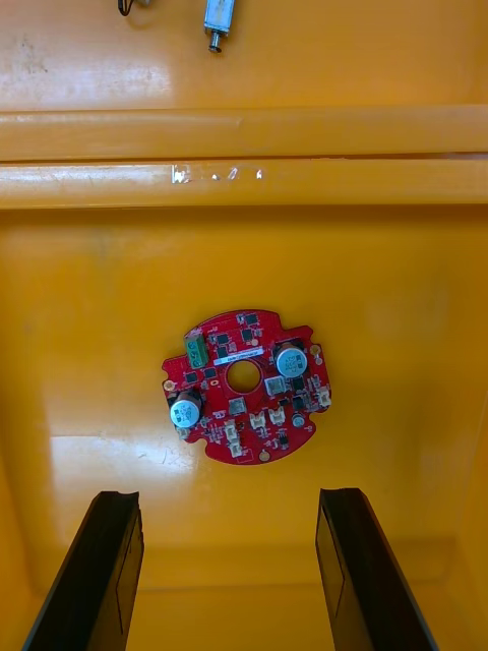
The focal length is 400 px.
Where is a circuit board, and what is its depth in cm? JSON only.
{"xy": [294, 378], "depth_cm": 22.2}
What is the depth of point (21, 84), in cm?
18.4
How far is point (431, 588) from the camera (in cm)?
28.6
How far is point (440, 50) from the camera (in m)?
0.183
